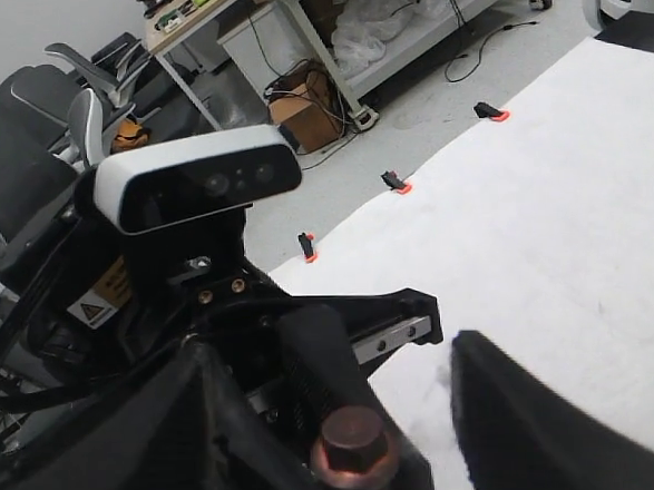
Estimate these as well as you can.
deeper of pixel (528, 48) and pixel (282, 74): pixel (282, 74)
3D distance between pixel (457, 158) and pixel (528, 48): 1589 mm
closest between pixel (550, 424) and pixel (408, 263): pixel (550, 424)
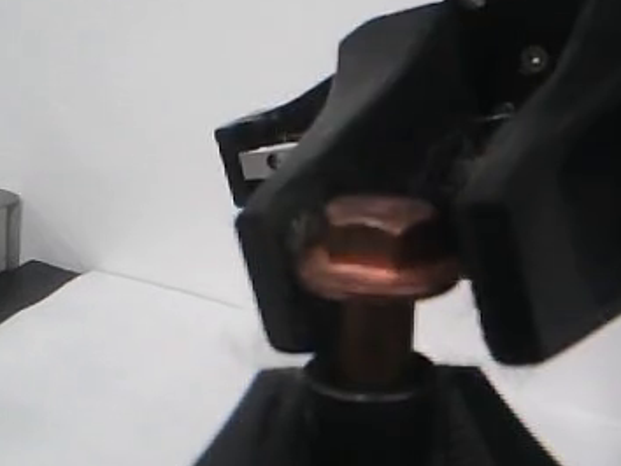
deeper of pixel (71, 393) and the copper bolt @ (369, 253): pixel (71, 393)
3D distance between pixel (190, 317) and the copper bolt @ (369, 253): 805 mm
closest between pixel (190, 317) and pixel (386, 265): pixel (386, 265)
